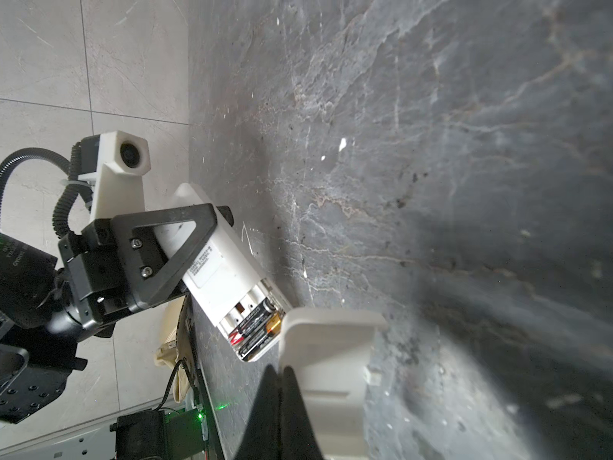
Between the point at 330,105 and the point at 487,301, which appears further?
the point at 330,105

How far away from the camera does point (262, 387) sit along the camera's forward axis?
0.256 ft

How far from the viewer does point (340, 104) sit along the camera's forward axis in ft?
0.438

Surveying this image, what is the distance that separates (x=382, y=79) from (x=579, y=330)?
0.099 m

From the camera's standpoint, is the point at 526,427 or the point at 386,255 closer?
the point at 526,427

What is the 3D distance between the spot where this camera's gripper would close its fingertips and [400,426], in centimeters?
6.0

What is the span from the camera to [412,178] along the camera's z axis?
10.4 cm

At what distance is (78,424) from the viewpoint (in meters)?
0.604

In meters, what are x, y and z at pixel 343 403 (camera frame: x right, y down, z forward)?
(0.014, 0.063, 0.102)

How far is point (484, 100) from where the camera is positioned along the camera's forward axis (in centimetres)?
8.3

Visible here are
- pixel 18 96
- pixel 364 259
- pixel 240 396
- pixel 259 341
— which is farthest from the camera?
pixel 18 96

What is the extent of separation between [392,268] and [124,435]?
0.486m

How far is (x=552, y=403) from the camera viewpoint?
74 millimetres

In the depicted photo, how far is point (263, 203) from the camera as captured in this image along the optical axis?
0.218 meters

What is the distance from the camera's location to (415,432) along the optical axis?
107 millimetres

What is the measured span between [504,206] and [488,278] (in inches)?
0.81

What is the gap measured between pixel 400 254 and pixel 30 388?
302mm

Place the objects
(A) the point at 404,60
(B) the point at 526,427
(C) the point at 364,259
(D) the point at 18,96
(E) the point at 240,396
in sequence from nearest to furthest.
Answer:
(B) the point at 526,427 → (A) the point at 404,60 → (C) the point at 364,259 → (E) the point at 240,396 → (D) the point at 18,96

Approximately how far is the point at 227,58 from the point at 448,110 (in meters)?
0.272

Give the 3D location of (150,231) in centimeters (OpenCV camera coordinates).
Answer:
(-12.0, 0.1, 18.7)

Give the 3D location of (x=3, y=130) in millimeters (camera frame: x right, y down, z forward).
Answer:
(-549, -170, 411)

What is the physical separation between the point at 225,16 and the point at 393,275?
0.315m

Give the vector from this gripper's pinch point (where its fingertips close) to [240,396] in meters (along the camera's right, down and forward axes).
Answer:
(-0.069, 0.135, 0.204)

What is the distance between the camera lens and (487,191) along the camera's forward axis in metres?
0.083

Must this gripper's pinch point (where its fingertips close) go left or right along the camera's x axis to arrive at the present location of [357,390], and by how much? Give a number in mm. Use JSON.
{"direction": "right", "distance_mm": 30}

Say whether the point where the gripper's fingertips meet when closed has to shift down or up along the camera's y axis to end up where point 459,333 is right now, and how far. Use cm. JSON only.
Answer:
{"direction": "up", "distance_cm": 1.8}

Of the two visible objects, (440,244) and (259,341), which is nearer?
(440,244)
